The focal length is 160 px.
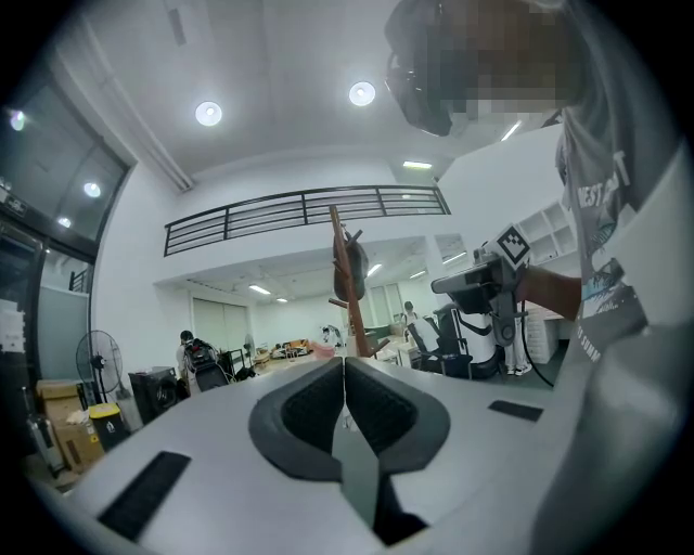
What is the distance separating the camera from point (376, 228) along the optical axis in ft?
9.002

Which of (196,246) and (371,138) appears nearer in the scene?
(196,246)

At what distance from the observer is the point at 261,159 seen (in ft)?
9.996

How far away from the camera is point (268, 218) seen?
2766 mm

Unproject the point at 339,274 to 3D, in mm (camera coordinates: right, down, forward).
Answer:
(-16, -11, 594)

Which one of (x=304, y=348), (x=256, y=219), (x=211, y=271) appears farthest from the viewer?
(x=304, y=348)

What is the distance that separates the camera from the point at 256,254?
2.429 meters

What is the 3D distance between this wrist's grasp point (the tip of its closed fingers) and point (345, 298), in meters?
0.466

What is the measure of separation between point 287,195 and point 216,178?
2.065m

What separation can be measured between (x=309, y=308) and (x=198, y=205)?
235.25 inches

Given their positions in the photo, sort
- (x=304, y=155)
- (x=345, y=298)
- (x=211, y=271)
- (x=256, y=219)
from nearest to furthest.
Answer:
(x=345, y=298)
(x=211, y=271)
(x=256, y=219)
(x=304, y=155)

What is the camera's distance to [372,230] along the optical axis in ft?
8.931

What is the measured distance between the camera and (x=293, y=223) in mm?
2802

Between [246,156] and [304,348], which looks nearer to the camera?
[246,156]

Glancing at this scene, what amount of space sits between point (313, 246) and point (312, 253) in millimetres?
128

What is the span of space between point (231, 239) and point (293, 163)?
228.4 centimetres

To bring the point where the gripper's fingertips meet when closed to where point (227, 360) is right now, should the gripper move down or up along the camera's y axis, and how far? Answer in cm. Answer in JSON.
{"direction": "down", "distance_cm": 212.8}

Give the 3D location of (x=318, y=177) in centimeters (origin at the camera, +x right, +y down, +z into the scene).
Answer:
(-56.7, -219.7, 320.4)

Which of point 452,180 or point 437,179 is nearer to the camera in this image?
point 452,180

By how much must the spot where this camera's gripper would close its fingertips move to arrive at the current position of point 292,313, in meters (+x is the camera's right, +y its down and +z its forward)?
(-2.474, 1.655, 7.329)

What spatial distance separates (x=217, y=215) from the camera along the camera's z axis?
2.628m

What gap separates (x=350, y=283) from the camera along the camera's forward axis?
0.556 meters

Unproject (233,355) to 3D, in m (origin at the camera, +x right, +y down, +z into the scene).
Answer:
(-3.434, 2.403, 4.229)

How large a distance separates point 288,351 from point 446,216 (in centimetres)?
764.1

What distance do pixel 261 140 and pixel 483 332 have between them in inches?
209.42

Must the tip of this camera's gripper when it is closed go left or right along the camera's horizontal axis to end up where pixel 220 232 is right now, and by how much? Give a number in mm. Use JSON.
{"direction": "left", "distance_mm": 2310}

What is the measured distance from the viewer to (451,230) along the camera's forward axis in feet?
9.781
